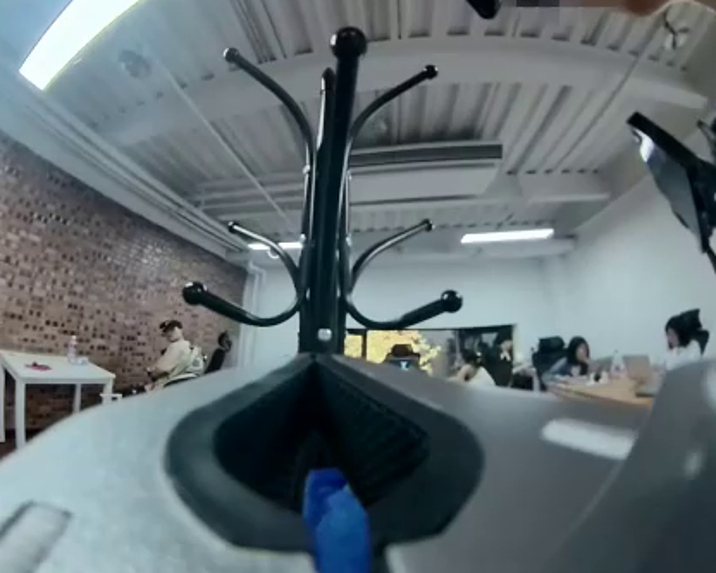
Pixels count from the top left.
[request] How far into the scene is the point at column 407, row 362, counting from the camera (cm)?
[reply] 281.2
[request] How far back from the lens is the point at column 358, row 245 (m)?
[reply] 3.953
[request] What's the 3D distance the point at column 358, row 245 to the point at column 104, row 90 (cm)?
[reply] 360.7
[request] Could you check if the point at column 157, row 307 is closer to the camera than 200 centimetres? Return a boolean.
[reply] False
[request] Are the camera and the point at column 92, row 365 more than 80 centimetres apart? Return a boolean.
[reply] True
